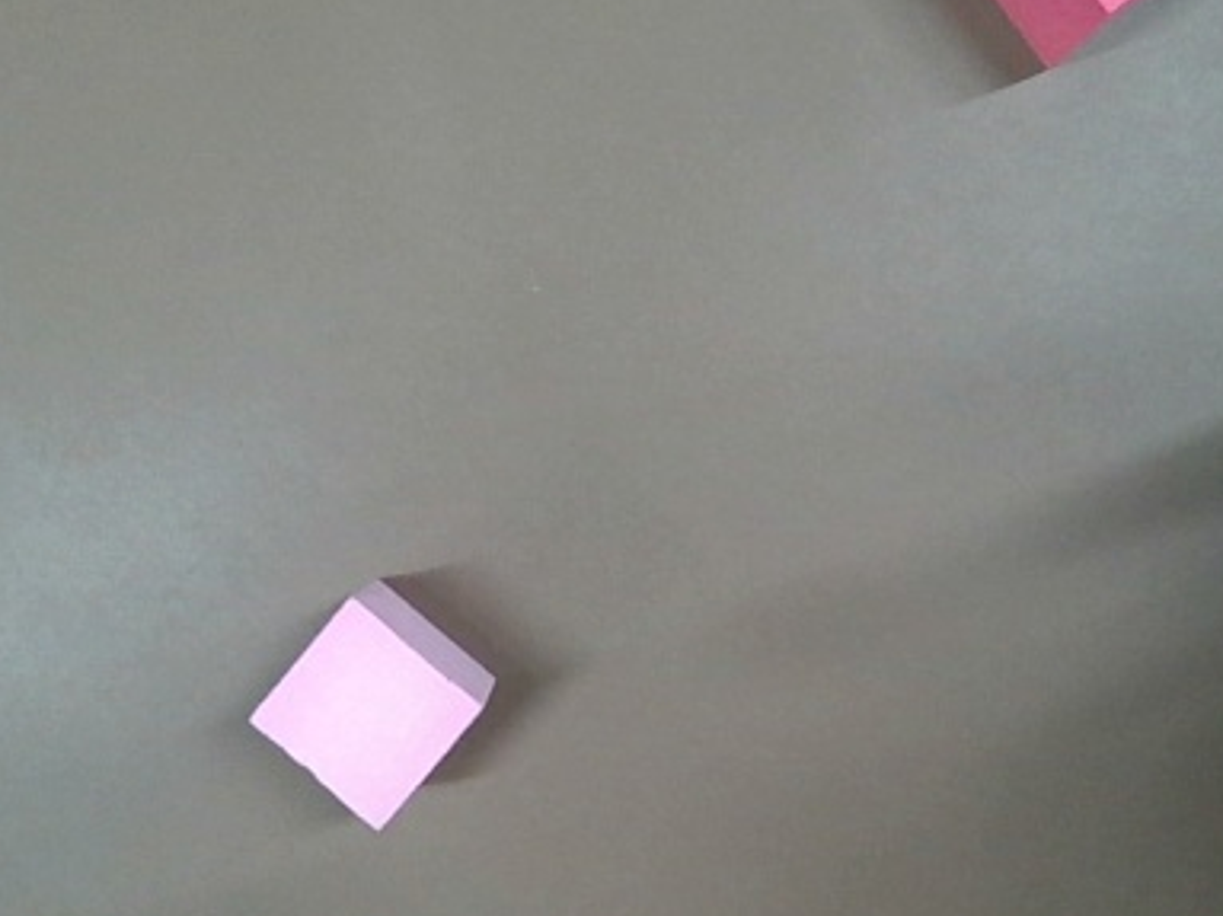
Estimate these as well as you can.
<question>check: width of the pink block at pixel (384, 694) < 1 inch?</question>
<answer>No</answer>
<question>How far into the scene is the pink block at pixel (384, 694), counting from the camera?</question>
<answer>About 17 inches</answer>
